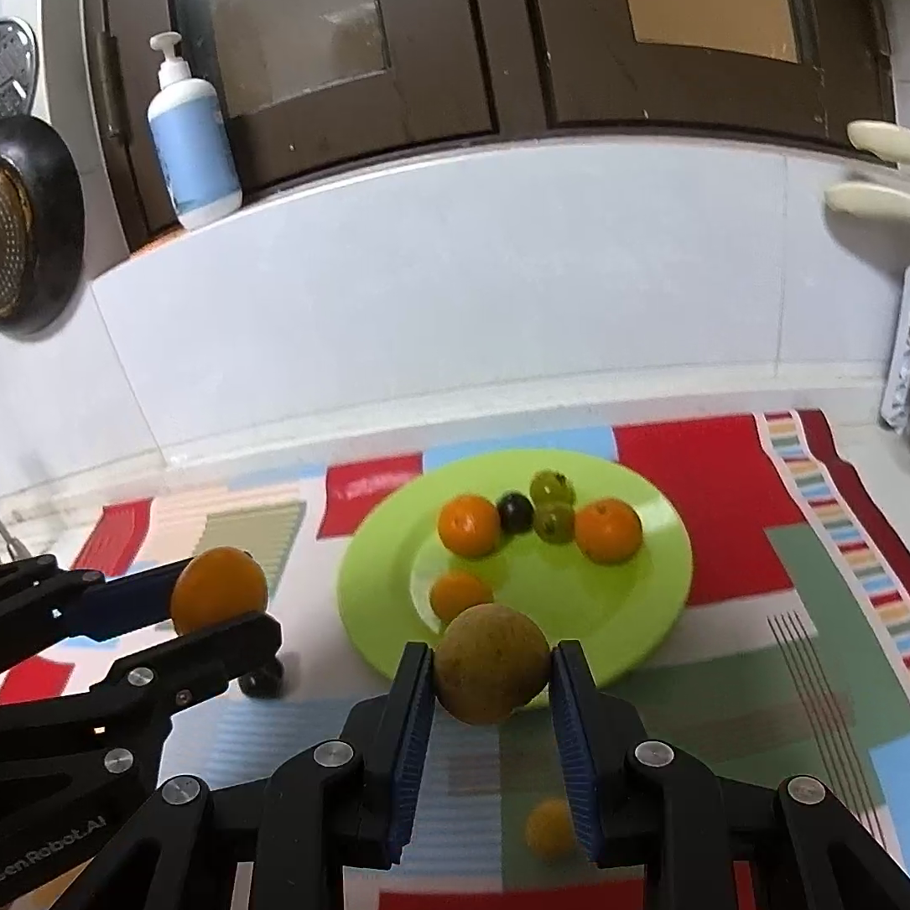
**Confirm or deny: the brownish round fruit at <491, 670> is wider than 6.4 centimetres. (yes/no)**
no

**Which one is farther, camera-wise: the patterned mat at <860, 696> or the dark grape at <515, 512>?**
That would be the dark grape.

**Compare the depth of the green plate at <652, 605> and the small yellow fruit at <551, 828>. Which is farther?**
the green plate

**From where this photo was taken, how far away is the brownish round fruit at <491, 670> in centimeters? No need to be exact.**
Around 10 centimetres.

